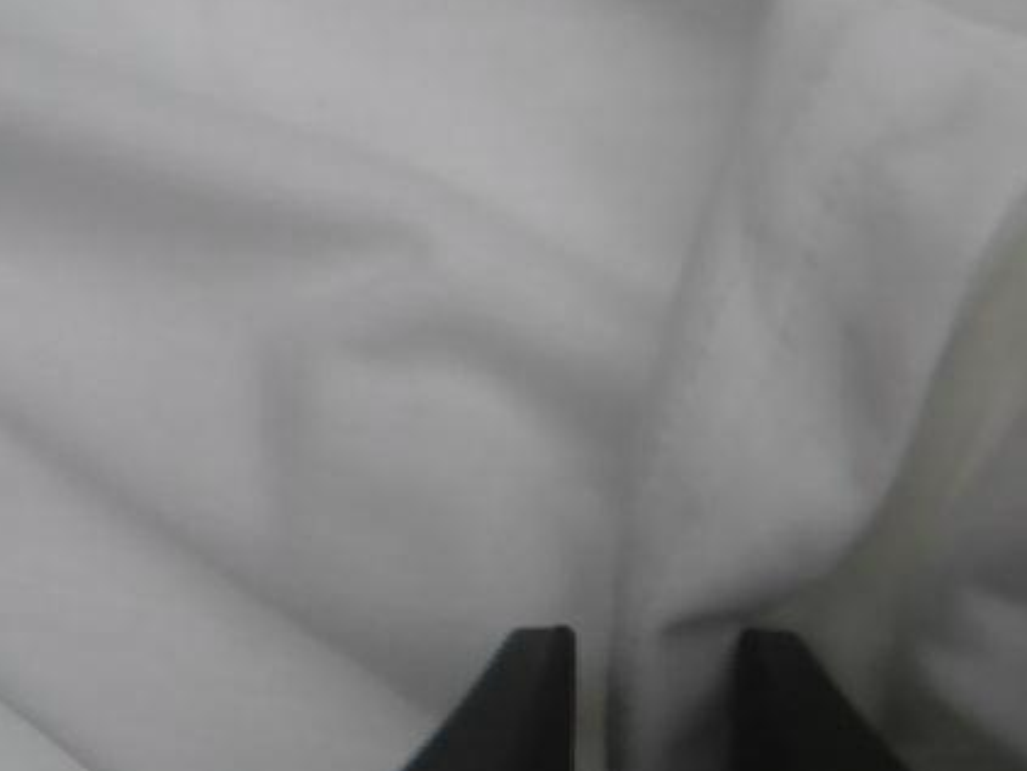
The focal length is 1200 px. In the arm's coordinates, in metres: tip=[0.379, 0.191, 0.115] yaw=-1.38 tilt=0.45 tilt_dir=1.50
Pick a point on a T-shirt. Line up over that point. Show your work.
T-shirt: pixel (354, 239)
Spot straight below the gripper: (722, 639)
Offset right in the picture ~ -0.049 m
Offset up in the picture ~ 0.043 m
Picture right, in the arm's axes = (cos(yaw), sin(yaw)) = (cos(-1.38), sin(-1.38)) = (0.190, -0.982)
Picture up, in the arm's axes = (-sin(yaw), cos(yaw)) = (0.982, 0.190)
Move = offset right * picture right + offset up * picture up = -0.049 * (0.190, -0.982) + 0.043 * (0.982, 0.190) = (0.033, 0.056) m
New position = tip + move = (0.379, 0.191) + (0.033, 0.056) = (0.412, 0.247) m
Distance to move = sqrt(0.033**2 + 0.056**2) = 0.065 m
Lined up to begin with (within 0.02 m)? 0.065 >= 0.02, so no
